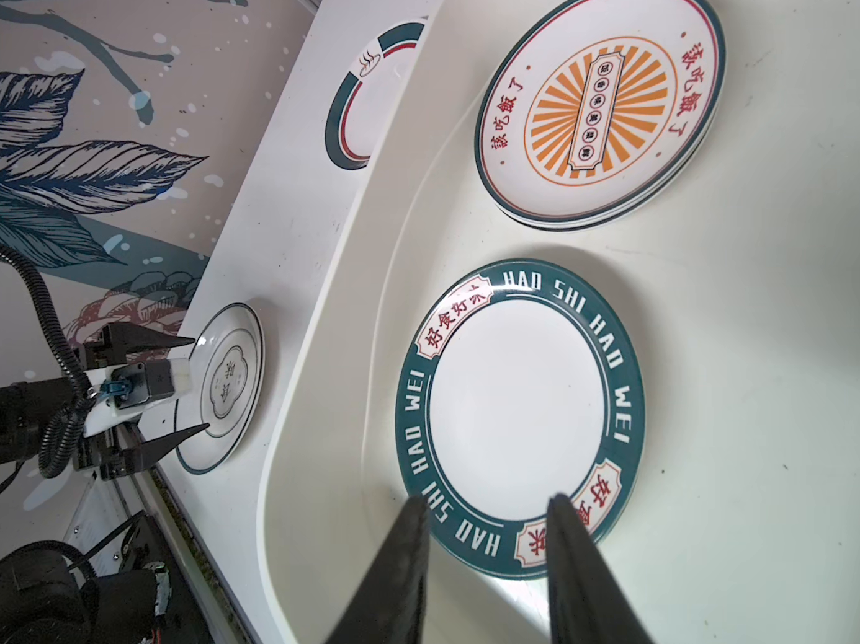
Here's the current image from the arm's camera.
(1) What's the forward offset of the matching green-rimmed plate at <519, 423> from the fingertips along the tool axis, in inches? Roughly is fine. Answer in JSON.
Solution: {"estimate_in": 6}
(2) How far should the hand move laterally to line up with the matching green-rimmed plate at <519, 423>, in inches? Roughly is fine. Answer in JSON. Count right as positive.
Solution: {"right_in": 1}
